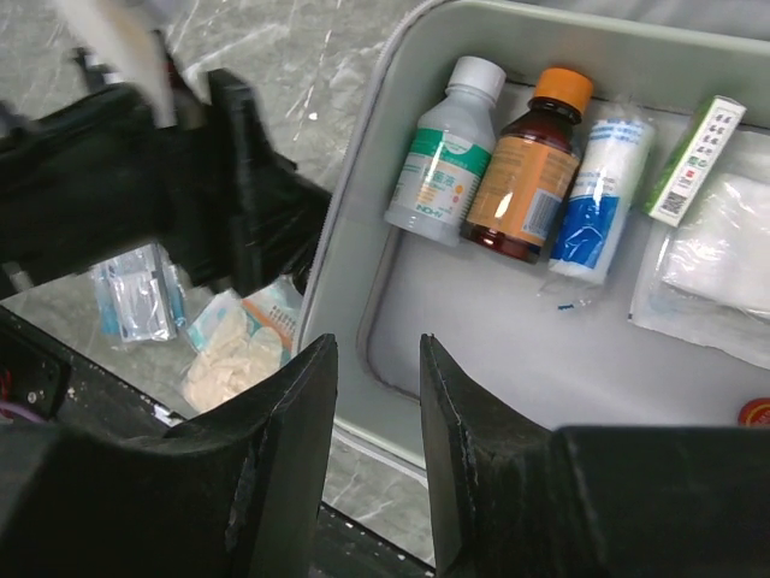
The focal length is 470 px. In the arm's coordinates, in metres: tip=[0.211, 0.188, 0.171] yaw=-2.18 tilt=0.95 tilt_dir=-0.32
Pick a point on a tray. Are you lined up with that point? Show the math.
Tray: at (386, 285)
Where the gripper would land, going straight down: (479, 321)
Gap right in the image: about -0.060 m
Gap up in the image: about 0.021 m
Image right, in the arm's axes = (cos(yaw), sin(yaw)) = (cos(-2.18), sin(-2.18)) = (-0.572, -0.820)
Image up, in the arm's axes = (-sin(yaw), cos(yaw)) = (0.820, -0.572)
Move = gap right * image right + gap up * image up = -0.060 * (-0.572, -0.820) + 0.021 * (0.820, -0.572) = (0.052, 0.037) m
Target = tip + move = (0.211, 0.188) + (0.052, 0.037) = (0.263, 0.225) m
Length of the move = sqrt(0.052^2 + 0.037^2) = 0.064 m
Lined up (within 0.02 m)? 0.064 >= 0.02, so no
